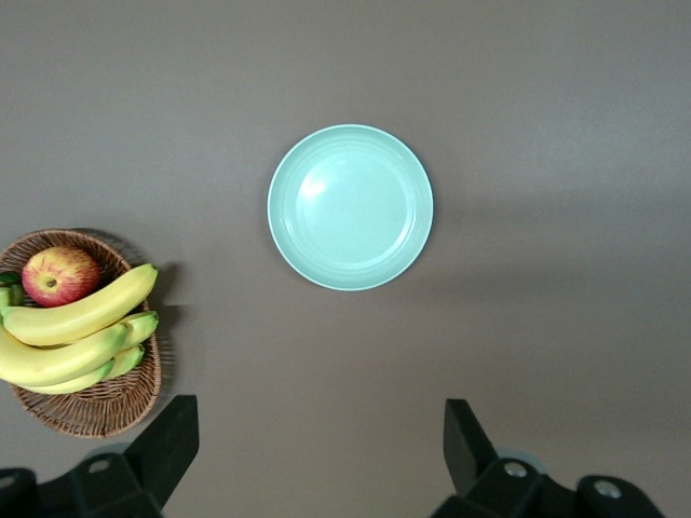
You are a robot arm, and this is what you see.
> Camera-to-table located at (321,437) range? Roughly is fine. Reply in plain English.
The table located at (321,437) lies at roughly 0.58m from the camera.
> Camera-to-spot at pixel (273,399) range? Roughly is fine. Reply in plain English.
The spot at pixel (273,399) lies at roughly 0.57m from the camera.
> Camera-to-spot at pixel (439,187) range? Roughly is fine. Reply in plain English.
The spot at pixel (439,187) lies at roughly 0.52m from the camera.
> Camera-to-spot at pixel (585,214) range? Roughly is fine. Reply in plain English.
The spot at pixel (585,214) lies at roughly 0.53m from the camera.
